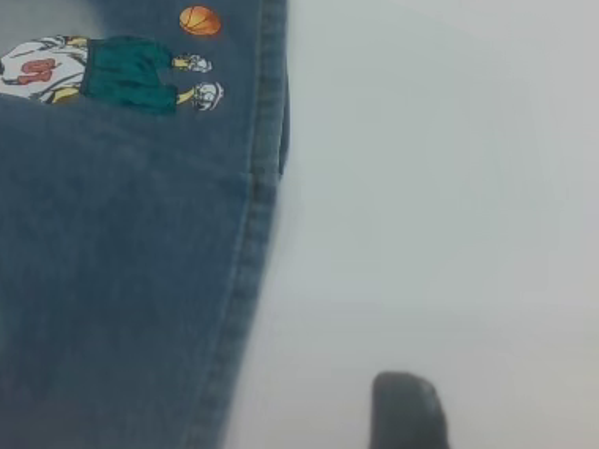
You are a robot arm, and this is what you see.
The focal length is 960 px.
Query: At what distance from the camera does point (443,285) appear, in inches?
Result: about 21.1 inches
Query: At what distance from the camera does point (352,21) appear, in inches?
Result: about 25.9 inches
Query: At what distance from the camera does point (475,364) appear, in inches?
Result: about 20.0 inches
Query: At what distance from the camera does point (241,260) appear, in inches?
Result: about 21.1 inches
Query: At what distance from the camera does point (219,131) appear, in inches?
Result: about 23.1 inches
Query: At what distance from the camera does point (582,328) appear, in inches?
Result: about 20.6 inches
